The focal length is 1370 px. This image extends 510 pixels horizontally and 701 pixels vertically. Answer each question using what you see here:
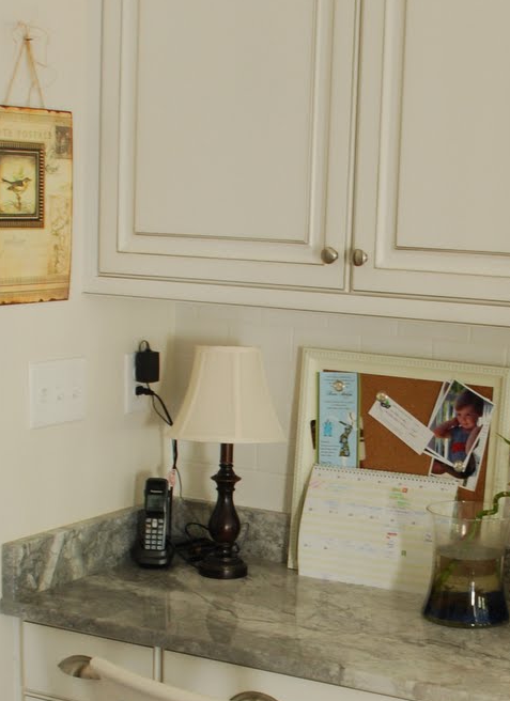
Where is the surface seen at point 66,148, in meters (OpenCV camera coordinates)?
(-0.36, -0.39, 2.74)

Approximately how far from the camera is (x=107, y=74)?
2758mm

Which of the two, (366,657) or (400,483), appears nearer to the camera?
(366,657)

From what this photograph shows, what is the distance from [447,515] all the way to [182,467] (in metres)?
0.72

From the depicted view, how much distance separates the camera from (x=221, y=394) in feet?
8.96

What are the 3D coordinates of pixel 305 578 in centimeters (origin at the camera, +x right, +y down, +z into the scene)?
(10, 48, 285)

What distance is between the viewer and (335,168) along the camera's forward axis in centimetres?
251

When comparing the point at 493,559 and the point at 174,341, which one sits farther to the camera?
the point at 174,341

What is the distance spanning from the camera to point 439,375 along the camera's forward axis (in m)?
2.76

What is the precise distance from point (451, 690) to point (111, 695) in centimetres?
55

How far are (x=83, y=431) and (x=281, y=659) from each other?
2.37ft

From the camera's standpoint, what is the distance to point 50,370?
2.74 metres

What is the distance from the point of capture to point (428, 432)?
9.07 feet

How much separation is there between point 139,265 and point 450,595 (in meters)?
0.89

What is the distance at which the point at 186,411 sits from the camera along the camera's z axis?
2.76 metres

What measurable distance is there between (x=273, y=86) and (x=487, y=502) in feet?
2.99

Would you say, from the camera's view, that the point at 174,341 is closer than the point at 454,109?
No

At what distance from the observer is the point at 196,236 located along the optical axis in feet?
8.78

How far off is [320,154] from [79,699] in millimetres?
1129

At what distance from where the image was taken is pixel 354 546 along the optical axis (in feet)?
9.22

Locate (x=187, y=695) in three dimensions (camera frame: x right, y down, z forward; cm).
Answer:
(-10, 51, 200)
